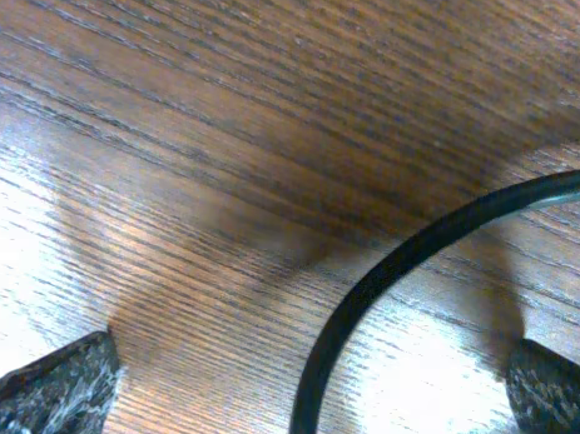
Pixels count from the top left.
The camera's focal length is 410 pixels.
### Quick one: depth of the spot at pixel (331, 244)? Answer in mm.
Around 88 mm

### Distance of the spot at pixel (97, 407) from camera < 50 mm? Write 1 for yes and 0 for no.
0

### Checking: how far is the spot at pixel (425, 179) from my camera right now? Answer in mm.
Around 82 mm

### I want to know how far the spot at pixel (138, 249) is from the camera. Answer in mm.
Around 92 mm

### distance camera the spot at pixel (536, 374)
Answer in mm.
Around 83 mm

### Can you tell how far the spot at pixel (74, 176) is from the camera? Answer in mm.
Around 88 mm

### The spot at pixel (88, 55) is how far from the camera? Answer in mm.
Around 80 mm

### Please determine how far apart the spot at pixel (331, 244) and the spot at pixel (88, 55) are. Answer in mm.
Around 61 mm

